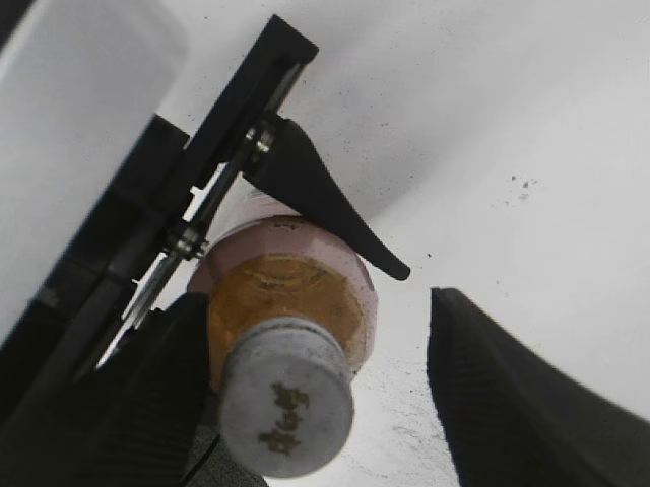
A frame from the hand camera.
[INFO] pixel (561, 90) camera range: 310 mm
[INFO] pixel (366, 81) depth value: 302 mm
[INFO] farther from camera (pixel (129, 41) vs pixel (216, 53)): Pixel (216, 53)
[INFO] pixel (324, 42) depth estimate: 296 mm
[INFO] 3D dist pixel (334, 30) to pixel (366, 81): 34 mm
